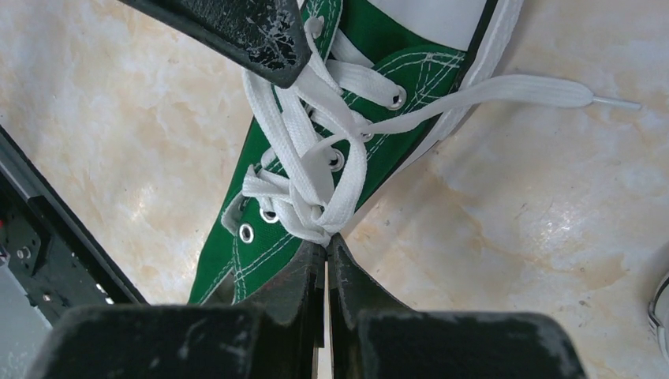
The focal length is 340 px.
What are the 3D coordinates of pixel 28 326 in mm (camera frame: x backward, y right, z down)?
(-417, -379, 166)

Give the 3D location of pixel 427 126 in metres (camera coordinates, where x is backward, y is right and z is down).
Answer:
(-0.144, 0.039, -0.027)

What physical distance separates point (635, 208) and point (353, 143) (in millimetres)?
126

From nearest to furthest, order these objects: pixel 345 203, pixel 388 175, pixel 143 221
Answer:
pixel 345 203 → pixel 388 175 → pixel 143 221

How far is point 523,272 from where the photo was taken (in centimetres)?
16.8

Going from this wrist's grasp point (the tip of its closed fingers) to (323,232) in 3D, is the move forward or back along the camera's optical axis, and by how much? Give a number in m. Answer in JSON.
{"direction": "back", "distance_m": 0.018}

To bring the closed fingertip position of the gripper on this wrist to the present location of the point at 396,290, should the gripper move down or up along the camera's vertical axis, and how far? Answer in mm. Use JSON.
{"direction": "down", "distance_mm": 38}

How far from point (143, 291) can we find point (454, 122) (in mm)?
304

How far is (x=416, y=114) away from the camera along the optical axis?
0.13 m

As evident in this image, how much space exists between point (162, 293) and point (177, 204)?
0.09 metres

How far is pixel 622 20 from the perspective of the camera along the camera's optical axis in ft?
0.44

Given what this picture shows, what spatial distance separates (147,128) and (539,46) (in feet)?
0.85

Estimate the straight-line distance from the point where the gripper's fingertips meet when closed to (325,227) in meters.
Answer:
0.02

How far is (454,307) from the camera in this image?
0.19 meters

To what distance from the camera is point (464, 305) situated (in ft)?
0.61

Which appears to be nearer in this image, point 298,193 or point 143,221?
point 298,193

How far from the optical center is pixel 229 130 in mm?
228

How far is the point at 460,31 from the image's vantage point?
12.4 centimetres

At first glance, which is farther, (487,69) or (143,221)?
(143,221)

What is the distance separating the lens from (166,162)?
0.855 ft

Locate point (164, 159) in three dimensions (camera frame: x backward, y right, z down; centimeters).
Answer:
(-26.1, -13.1, -2.5)

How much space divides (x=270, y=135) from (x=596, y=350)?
0.18 m

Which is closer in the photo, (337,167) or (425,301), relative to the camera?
(337,167)

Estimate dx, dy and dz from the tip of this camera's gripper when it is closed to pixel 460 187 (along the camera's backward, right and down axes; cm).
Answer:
(-2.4, 6.8, -2.3)

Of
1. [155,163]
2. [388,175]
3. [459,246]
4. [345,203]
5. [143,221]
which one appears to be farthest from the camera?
[143,221]

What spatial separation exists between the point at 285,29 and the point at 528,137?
0.408ft

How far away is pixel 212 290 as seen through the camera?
7.59 inches
